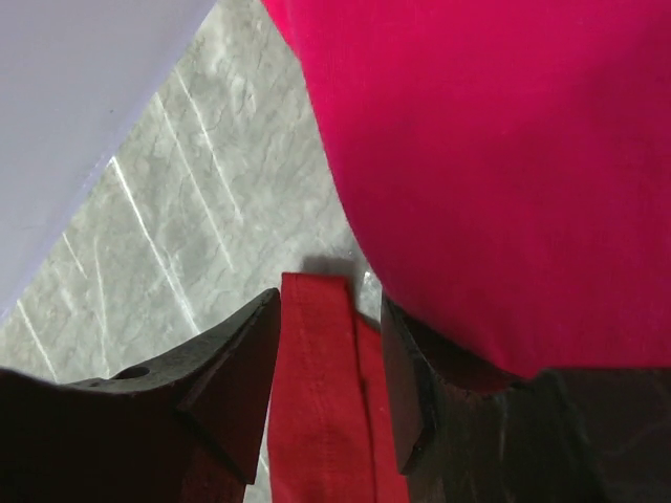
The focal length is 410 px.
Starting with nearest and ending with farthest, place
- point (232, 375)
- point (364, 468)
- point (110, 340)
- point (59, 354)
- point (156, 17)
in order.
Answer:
1. point (232, 375)
2. point (156, 17)
3. point (364, 468)
4. point (110, 340)
5. point (59, 354)

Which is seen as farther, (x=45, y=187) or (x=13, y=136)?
(x=45, y=187)

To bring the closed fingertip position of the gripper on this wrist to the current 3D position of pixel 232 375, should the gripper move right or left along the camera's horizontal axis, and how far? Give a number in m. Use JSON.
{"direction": "left", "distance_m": 0.019}

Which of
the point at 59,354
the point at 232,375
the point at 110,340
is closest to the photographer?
the point at 232,375

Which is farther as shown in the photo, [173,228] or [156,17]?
[173,228]

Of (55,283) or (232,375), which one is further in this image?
(55,283)

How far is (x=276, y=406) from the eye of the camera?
207 mm

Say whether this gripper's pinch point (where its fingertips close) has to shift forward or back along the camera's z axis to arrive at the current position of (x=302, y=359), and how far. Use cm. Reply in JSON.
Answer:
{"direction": "forward", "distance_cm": 4.5}

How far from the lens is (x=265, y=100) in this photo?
0.572ft

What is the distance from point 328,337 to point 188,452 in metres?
0.123

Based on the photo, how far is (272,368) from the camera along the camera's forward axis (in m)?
0.132

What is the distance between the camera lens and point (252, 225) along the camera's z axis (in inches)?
7.61

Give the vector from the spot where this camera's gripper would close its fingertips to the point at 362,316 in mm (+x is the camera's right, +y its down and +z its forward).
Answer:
(13, 12, 34)

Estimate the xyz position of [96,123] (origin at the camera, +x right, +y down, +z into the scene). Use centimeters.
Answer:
(-11.9, -6.1, 19.7)

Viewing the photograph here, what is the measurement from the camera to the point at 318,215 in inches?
7.05

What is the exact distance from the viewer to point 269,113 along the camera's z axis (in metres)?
0.175

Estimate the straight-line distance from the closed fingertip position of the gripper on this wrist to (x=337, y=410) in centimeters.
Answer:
7.6

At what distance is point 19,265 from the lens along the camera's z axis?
0.846 ft

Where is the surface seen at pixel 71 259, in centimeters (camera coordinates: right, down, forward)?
(-16.6, 0.6, 24.9)

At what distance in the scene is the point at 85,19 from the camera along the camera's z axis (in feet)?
0.486

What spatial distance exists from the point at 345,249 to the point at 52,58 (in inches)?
5.28

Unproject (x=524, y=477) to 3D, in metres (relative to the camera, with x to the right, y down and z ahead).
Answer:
(0.017, 0.022, 0.039)

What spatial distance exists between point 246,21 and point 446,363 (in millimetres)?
158

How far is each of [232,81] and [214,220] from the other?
0.065 m

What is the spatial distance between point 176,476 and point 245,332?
39mm

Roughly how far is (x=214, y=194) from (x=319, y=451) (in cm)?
13.8

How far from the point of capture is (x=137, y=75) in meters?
0.188
